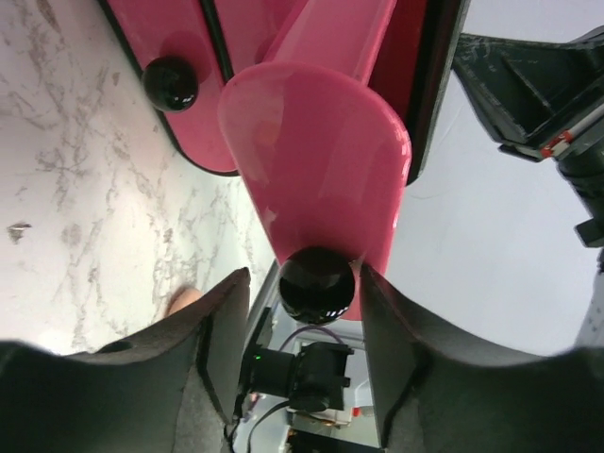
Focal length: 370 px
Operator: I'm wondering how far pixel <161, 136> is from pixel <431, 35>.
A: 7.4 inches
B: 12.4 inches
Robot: A: 7.4 inches
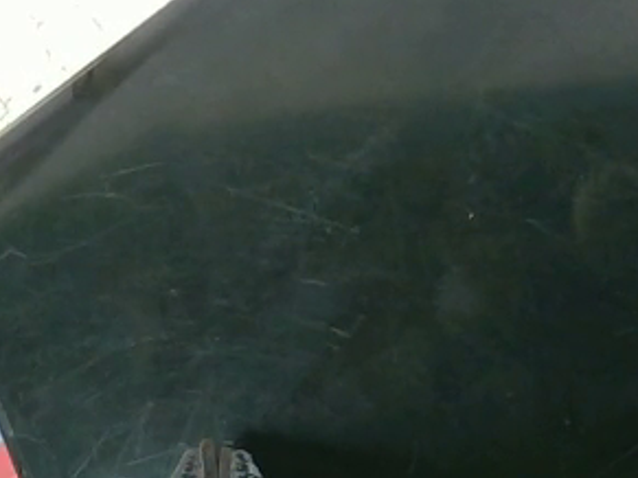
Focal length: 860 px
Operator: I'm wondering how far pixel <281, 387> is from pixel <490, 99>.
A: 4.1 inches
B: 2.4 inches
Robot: B: 2.4 inches
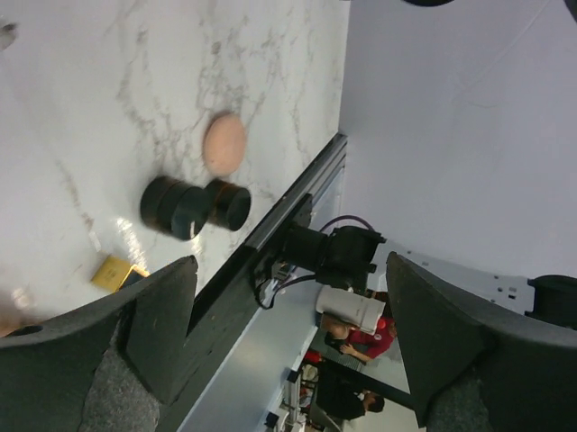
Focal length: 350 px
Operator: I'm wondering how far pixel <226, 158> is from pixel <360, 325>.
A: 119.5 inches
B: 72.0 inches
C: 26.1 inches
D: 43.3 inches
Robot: C: 26.1 inches
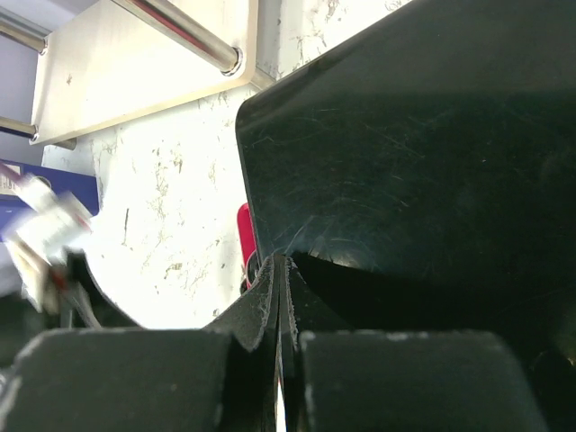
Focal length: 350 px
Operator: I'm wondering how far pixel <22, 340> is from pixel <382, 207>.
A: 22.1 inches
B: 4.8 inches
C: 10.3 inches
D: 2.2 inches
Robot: C: 10.3 inches
